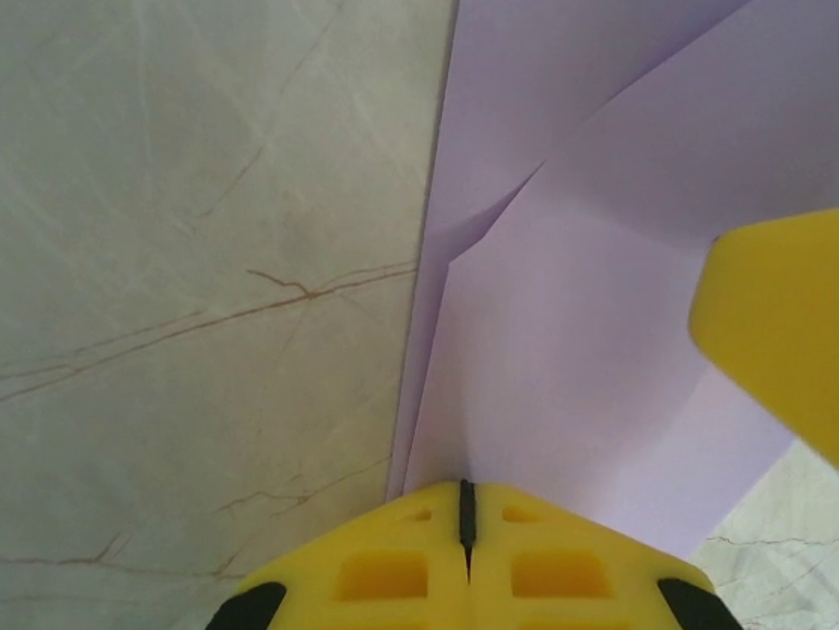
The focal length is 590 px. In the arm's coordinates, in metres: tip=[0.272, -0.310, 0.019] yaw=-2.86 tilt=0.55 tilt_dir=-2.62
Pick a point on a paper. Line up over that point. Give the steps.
Paper: pixel (570, 390)
Spot straight below the gripper: (459, 506)
Offset right in the image ≈ 0.021 m
Offset up in the image ≈ 0.016 m
Image right, in the arm's axes = (cos(yaw), sin(yaw)) = (cos(-2.86), sin(-2.86)) = (-0.961, -0.278)
Image up, in the arm's axes = (-sin(yaw), cos(yaw)) = (0.278, -0.961)
Move = offset right × image right + offset up × image up = 0.021 × (-0.961, -0.278) + 0.016 × (0.278, -0.961) = (-0.016, -0.021) m
Goal = tip + move = (0.272, -0.310) + (-0.016, -0.021) = (0.256, -0.331) m
Distance to move = √((-0.016)² + (-0.021)²) = 0.026 m
Lined up before the move (within 0.02 m)? 0.026 ≥ 0.02, so no
